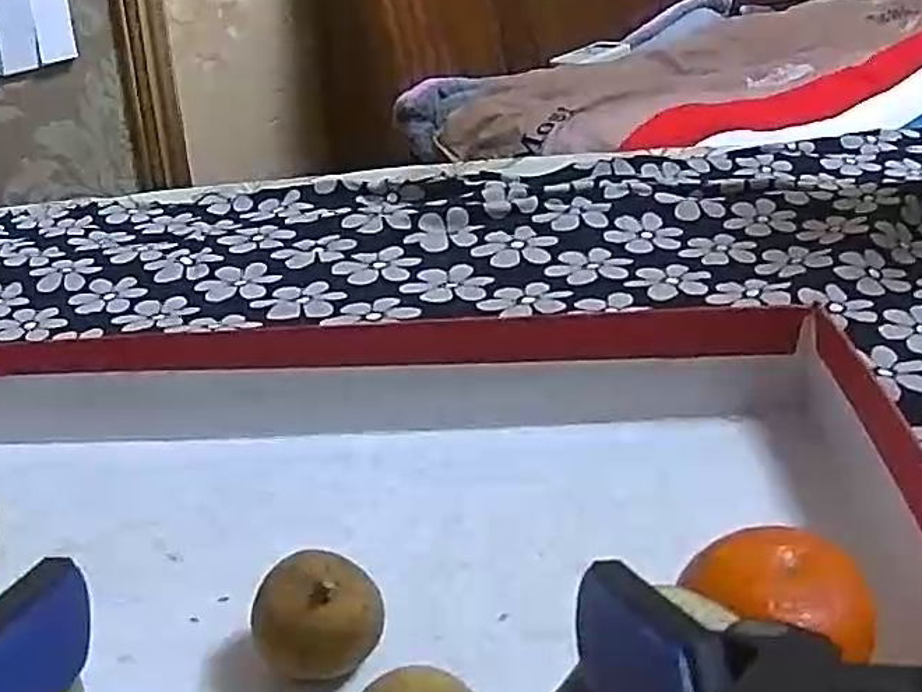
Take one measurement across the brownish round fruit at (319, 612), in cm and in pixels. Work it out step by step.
True size ≈ 2.9 cm
Edges: (266, 666), (363, 569)
Size in the image = √((363 - 266)² + (666 - 569)²) = 137 px
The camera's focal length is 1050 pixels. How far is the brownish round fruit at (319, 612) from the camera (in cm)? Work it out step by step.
Depth = focal length · true size / size in the image = 1050 · 2.9 / 137 = 22.2 cm
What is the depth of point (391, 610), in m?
0.238
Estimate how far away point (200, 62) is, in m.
1.181
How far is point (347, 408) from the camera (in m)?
0.313
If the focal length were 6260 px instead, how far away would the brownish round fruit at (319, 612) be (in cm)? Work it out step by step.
Depth = focal length · true size / size in the image = 6260 · 2.9 / 137 = 132.5 cm
